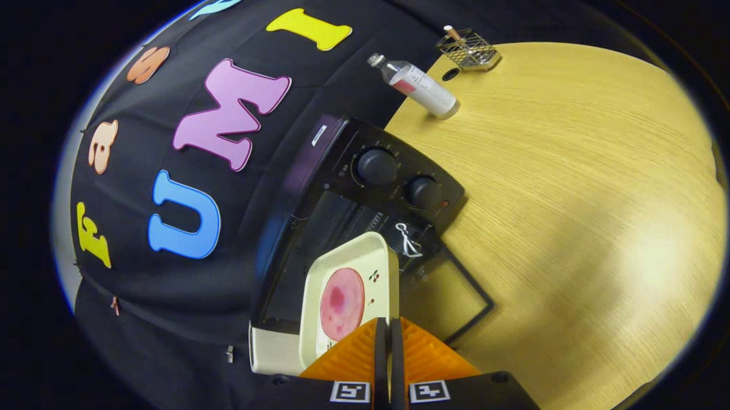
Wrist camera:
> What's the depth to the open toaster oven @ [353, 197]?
The depth is 219 millimeters.
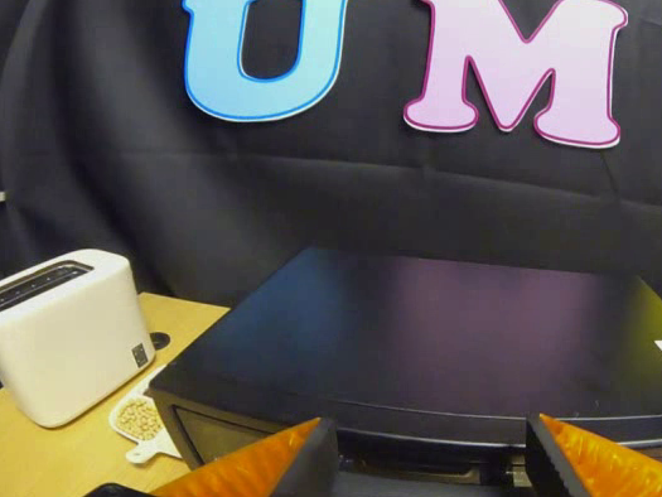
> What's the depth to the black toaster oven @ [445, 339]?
The depth is 223 millimeters.
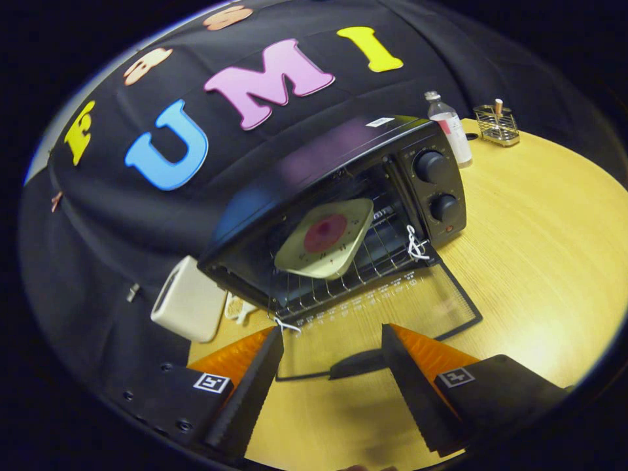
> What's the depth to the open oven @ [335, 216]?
The depth is 331 millimeters.
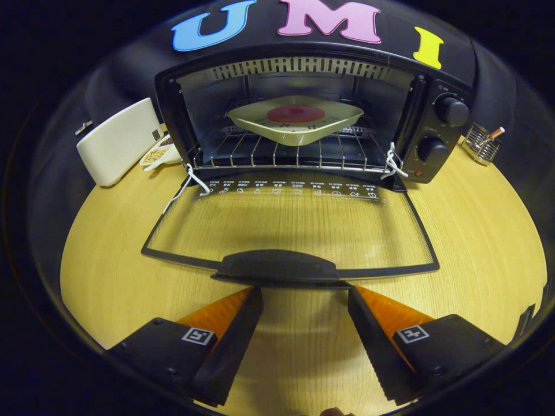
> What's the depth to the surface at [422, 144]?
The depth is 147 millimeters.
